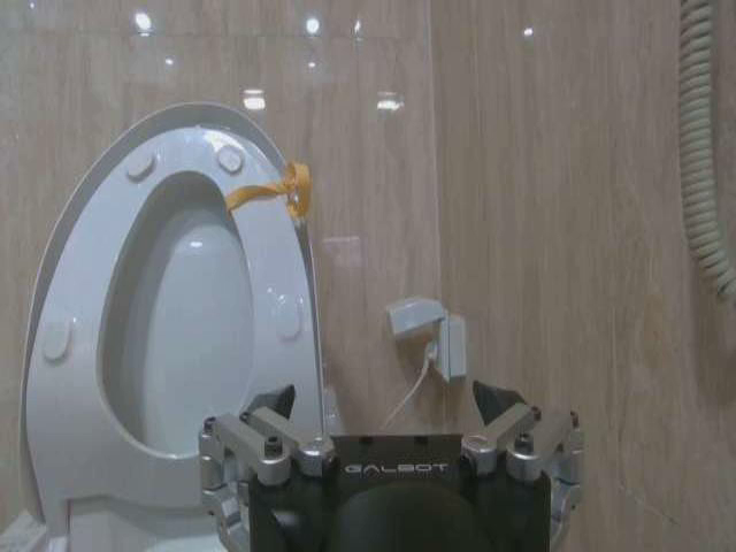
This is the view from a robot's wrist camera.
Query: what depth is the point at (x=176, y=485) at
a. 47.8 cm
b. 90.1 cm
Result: a
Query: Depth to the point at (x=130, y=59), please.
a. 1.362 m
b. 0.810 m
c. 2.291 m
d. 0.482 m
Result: b
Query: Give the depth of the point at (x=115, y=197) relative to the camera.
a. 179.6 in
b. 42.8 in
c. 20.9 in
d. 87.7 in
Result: c
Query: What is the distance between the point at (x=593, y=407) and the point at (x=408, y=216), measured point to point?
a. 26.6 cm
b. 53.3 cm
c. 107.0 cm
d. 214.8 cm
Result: b
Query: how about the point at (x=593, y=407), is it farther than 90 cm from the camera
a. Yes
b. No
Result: b
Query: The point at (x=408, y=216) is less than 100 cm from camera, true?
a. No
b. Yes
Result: b
